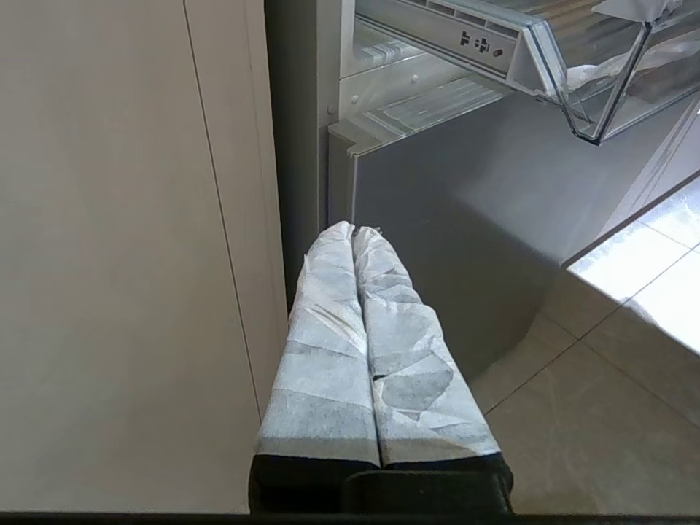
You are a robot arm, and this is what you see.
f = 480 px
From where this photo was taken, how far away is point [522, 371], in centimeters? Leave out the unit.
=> 118.9
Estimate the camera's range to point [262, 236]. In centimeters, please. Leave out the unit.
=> 52.0
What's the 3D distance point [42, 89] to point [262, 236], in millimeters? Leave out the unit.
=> 259
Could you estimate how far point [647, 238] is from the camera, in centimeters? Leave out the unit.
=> 150.5
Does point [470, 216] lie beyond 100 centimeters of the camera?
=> no
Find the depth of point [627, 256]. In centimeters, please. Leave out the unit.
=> 145.5
